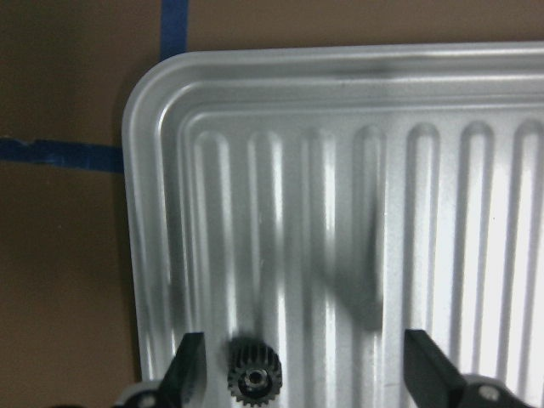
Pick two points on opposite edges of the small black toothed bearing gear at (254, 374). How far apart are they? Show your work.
Real size ≈ 2.1 cm
Opposite edges: (228, 374), (281, 374)
Apparent size = 281 − 228 = 53 px
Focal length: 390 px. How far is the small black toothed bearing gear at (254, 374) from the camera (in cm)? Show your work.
Distance from the camera = focal length × real size ÷ apparent size = 390 × 2.1 ÷ 53 = 15.5 cm
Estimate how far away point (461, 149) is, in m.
0.15
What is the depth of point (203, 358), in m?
0.15
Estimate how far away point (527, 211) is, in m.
0.16
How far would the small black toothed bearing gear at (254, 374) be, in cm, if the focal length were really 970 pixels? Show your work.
Distance from the camera = focal length × real size ÷ apparent size = 970 × 2.1 ÷ 53 = 38.4 cm
